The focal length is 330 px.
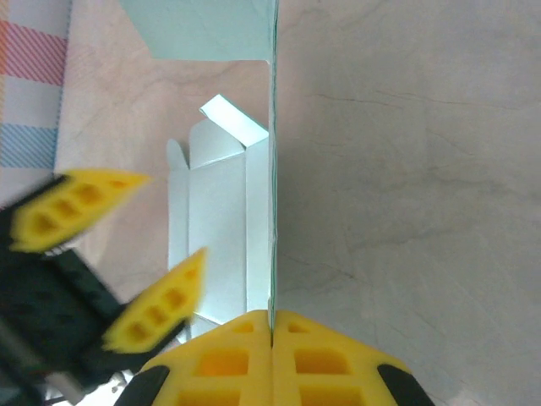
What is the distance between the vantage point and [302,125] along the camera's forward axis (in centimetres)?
24.3

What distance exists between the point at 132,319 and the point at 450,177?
18.1cm

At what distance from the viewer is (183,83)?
342 mm

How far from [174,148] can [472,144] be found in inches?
10.94

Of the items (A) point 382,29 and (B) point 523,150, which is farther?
(A) point 382,29

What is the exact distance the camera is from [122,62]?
0.44 m

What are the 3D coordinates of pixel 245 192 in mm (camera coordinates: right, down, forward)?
(-17, -10, 272)

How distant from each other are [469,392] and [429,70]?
0.577 ft

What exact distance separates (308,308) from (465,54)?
7.32 inches

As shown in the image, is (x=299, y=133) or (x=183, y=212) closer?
(x=299, y=133)

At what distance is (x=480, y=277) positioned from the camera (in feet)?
0.56

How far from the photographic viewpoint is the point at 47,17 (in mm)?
586

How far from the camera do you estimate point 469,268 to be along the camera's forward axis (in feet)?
0.57

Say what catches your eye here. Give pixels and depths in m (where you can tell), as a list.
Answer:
- flat panels [215,229]: 0.299 m
- upright card panel [272,169]

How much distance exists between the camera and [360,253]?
215mm

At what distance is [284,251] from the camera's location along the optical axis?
0.848ft

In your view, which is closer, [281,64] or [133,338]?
[133,338]

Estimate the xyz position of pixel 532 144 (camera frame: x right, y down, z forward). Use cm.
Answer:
(12.5, -2.8, 15.5)
